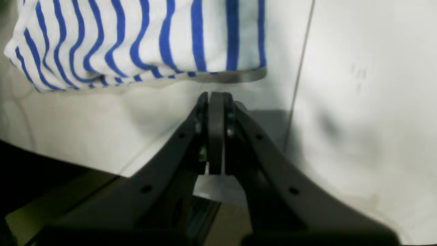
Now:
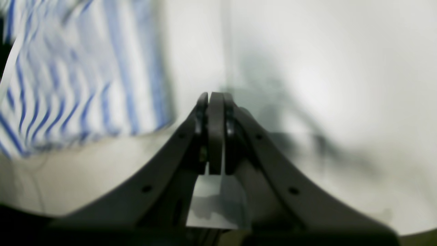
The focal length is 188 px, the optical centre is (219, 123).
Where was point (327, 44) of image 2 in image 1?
[428, 37]
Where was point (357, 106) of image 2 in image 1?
[434, 114]
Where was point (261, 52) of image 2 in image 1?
[346, 30]
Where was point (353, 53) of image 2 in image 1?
out of view
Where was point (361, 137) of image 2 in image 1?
[423, 148]
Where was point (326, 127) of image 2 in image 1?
[391, 131]
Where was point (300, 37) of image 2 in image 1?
[400, 21]
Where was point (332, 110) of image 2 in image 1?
[405, 114]
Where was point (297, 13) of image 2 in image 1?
out of view
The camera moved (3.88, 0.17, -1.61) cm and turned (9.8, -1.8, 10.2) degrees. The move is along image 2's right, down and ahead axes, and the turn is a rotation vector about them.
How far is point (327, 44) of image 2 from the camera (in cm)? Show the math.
In image 1: (428, 37)
Lens distortion: too large to triangulate
Depth by eye: about 11.9 cm
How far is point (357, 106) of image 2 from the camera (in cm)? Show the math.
In image 1: (434, 114)
Lens distortion: too large to triangulate
Depth by eye: about 12.1 cm
